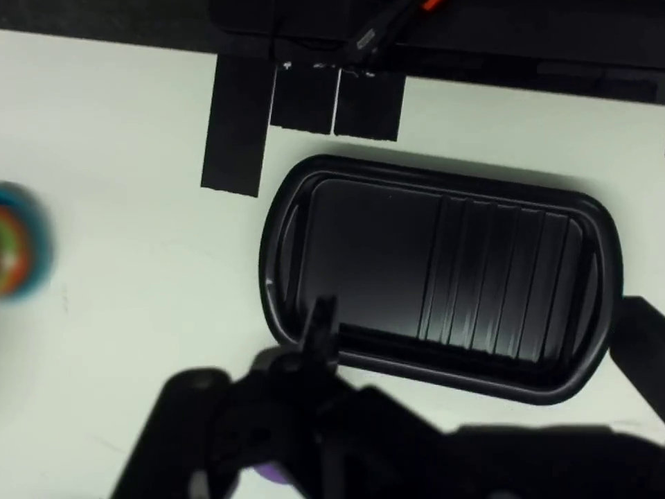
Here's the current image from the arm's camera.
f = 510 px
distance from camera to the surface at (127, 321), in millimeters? 455 millimeters.
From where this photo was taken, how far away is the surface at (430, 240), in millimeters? 382 millimeters.
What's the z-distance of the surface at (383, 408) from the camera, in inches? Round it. 4 inches.
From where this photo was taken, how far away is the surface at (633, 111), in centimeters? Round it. 34 centimeters.
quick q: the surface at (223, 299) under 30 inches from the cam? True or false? True.
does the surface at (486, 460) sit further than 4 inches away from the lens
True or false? False.
